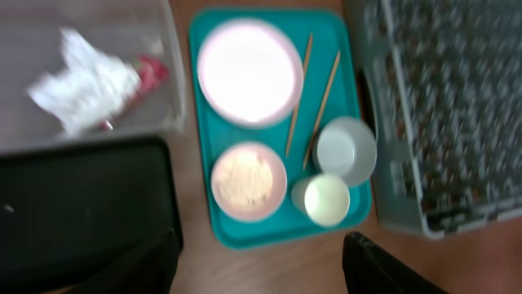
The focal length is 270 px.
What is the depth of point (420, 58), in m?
0.557
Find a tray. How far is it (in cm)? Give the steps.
Pixel: (287, 225)
Edges: (199, 133), (358, 110)
Apparent size = √((358 − 199)² + (133 − 110)²) = 161 px
Real size ≈ 30.3 cm
Depth = focal length × real size ÷ apparent size = 270 × 30.3 ÷ 161 = 50.8 cm
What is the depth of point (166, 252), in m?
0.083
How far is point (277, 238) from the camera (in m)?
0.457
